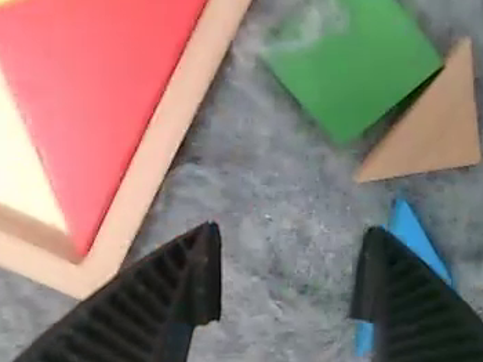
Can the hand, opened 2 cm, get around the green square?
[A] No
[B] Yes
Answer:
[A] No
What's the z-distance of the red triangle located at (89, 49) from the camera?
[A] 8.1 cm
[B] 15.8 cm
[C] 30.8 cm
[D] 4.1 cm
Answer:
[B] 15.8 cm
